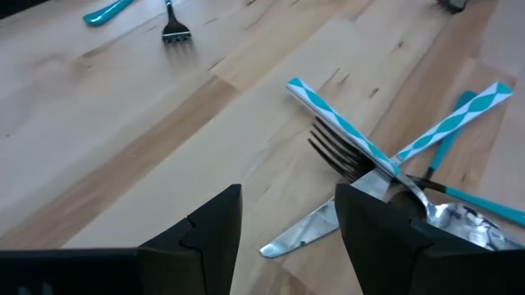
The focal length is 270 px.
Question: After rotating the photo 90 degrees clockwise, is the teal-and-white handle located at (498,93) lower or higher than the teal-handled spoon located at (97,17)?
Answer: Lower

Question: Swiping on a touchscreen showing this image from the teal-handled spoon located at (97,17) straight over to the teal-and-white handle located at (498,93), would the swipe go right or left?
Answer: Right

